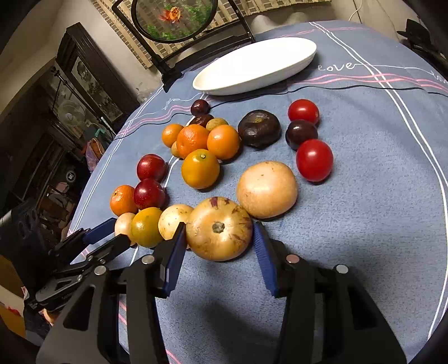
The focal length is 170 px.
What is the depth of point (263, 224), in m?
0.124
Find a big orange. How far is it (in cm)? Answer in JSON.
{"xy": [192, 138], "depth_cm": 18.1}
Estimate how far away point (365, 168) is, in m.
0.101
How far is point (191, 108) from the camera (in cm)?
26.9
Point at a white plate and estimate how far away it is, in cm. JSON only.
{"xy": [259, 65], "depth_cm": 28.7}
